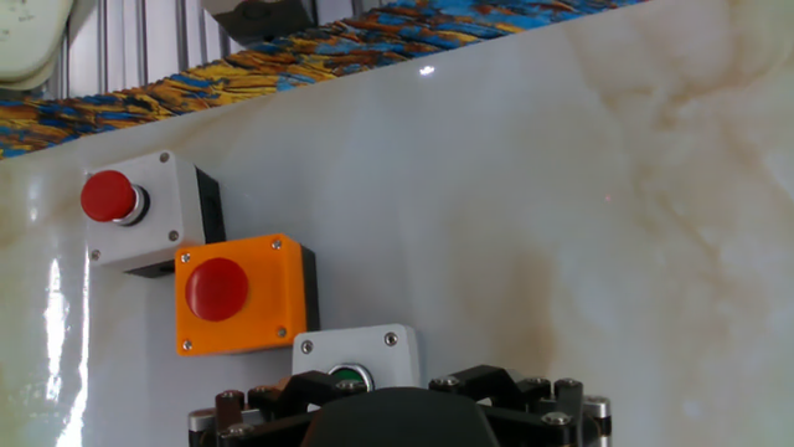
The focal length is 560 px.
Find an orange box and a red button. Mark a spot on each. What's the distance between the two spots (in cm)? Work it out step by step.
Orange box: pixel (246, 279), depth ≈ 35.2 cm
Red button: pixel (216, 291), depth ≈ 35.2 cm
Difference in the image plane ≈ 2.0 cm
Depth difference = 35.2 − 35.2 = 0.0 cm
Distance = √(difference in the image plane² + depth difference²) = √(2.0² + 0.0²) = 2.0 cm
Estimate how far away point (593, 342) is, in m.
0.386
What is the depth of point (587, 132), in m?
0.420
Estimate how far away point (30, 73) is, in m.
0.505
